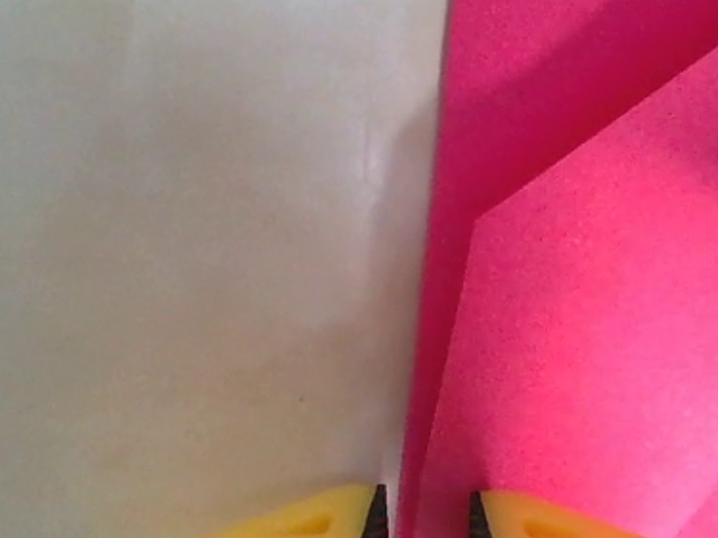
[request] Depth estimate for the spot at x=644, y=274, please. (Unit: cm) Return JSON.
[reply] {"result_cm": 8.7}
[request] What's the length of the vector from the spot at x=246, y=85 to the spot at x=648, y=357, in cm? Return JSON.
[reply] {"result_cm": 5.8}
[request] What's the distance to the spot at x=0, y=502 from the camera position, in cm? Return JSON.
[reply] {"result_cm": 8.1}
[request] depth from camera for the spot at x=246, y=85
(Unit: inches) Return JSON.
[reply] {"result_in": 2.8}
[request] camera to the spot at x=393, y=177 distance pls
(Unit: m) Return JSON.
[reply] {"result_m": 0.081}
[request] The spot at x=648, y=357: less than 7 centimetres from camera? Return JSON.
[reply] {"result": false}
